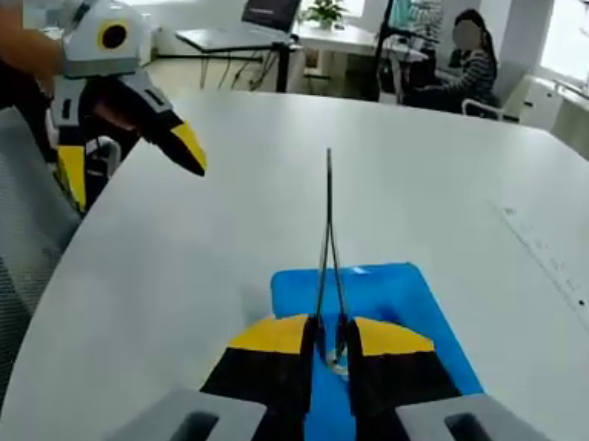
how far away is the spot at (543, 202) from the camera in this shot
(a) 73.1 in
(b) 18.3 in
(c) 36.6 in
b
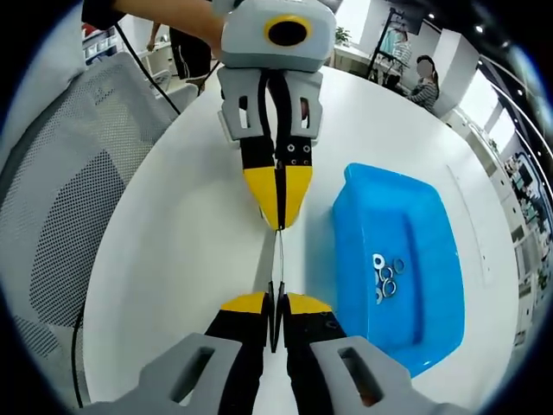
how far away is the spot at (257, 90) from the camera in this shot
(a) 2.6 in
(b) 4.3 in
b
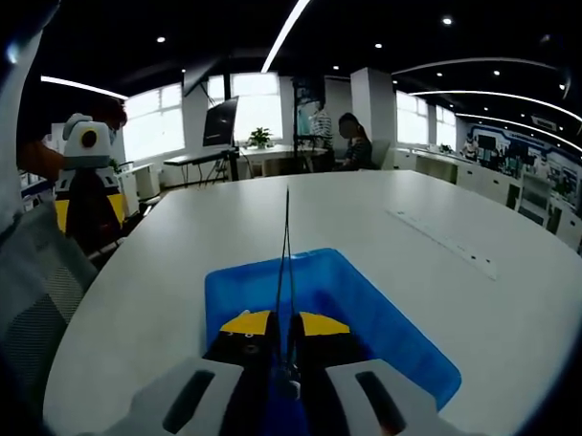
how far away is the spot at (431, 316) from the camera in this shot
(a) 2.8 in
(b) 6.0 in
b
